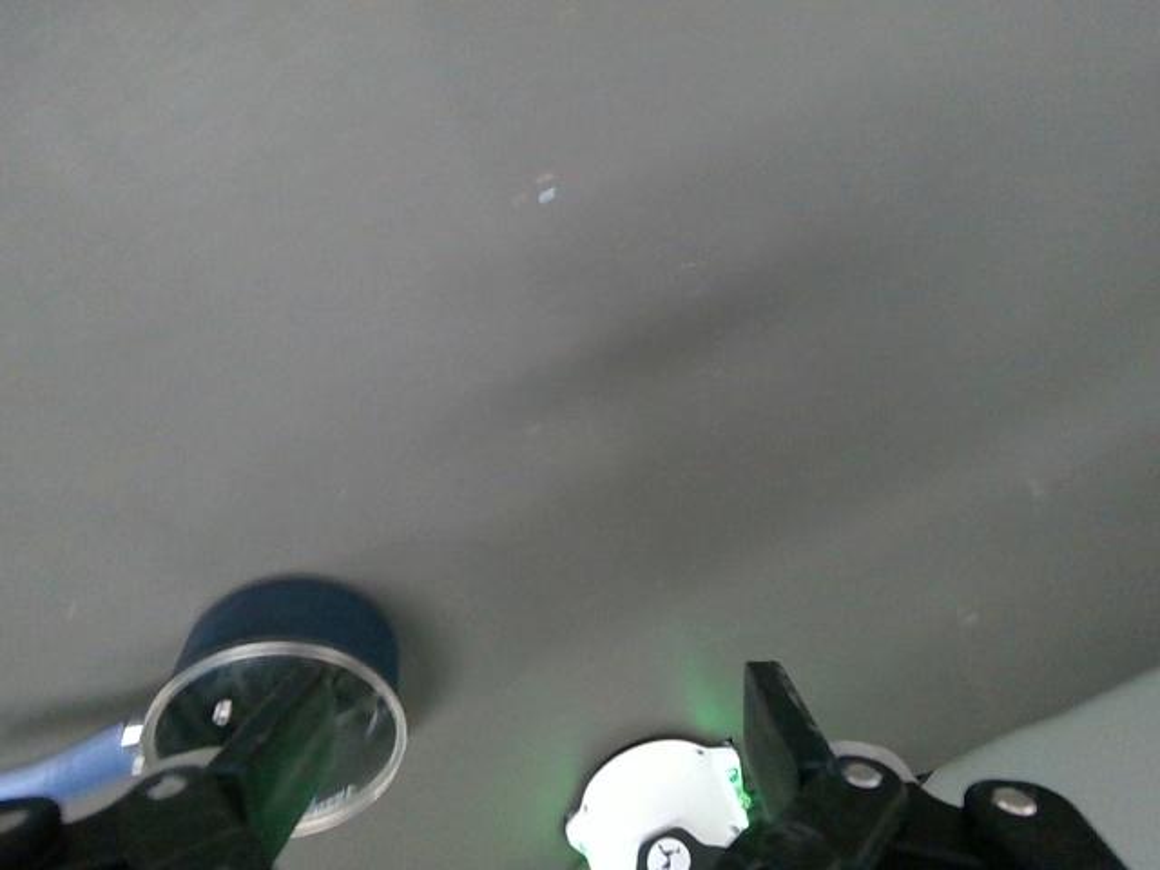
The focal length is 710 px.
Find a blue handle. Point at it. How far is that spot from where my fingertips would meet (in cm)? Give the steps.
Where the fingertips would meet: at (541, 708), depth ~ 16.4 cm
Blue handle: at (95, 762), depth ~ 46.4 cm
Ahead = object depth - fingertip depth = 46.4 - 16.4 = 30.0 cm
Right of the fingertips ~ -31.7 cm
Down from the fingertips ~ 15.1 cm
Total distance = sqrt(ahead**2 + right**2 + down**2) = sqrt(30.0**2 + (-31.7)**2 + 15.1**2) = 46.2 cm
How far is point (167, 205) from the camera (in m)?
0.414
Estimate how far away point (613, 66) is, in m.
0.436
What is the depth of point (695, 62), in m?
0.446
